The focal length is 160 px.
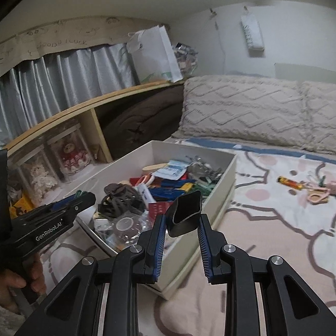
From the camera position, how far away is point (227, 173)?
286 mm

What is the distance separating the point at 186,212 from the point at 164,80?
0.895 metres

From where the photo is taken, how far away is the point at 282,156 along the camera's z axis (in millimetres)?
414

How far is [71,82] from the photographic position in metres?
0.693

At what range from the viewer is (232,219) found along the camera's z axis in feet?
1.021

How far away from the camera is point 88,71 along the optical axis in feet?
2.471

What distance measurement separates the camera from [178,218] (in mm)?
111

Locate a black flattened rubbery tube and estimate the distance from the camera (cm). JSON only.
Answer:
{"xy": [185, 215], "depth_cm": 11.0}

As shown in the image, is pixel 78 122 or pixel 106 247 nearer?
pixel 106 247

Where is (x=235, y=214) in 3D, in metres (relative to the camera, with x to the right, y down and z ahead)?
(0.150, 0.103, 0.319)

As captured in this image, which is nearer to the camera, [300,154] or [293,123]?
[300,154]

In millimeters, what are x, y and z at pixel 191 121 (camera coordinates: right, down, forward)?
(116, -238, 778)

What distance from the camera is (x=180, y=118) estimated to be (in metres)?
0.855

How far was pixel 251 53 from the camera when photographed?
83.9cm

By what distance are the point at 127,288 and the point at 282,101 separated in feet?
2.685

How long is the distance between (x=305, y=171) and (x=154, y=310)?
0.508 meters

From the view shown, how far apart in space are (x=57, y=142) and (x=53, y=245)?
17.89 inches

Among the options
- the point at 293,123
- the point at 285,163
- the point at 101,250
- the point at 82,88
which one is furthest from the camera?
the point at 82,88
